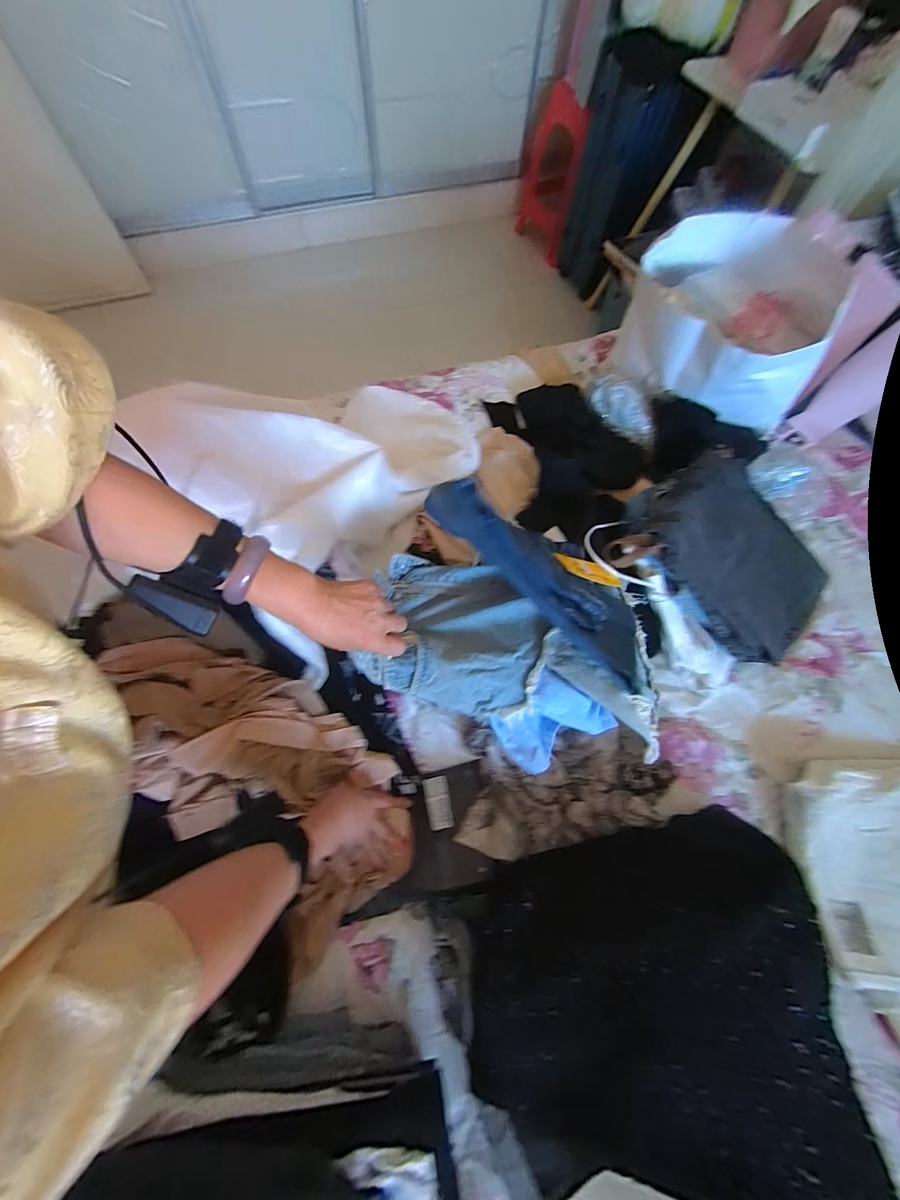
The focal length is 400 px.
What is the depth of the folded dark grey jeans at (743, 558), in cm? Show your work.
Endpoints: (656, 484), (784, 656)
True size ≈ 35.9 cm
Size in the image = √((784 - 656)² + (656 - 484)²) = 214 px
Distance from the camera = focal length × true size / size in the image = 400 × 35.9 / 214 = 67.1 cm
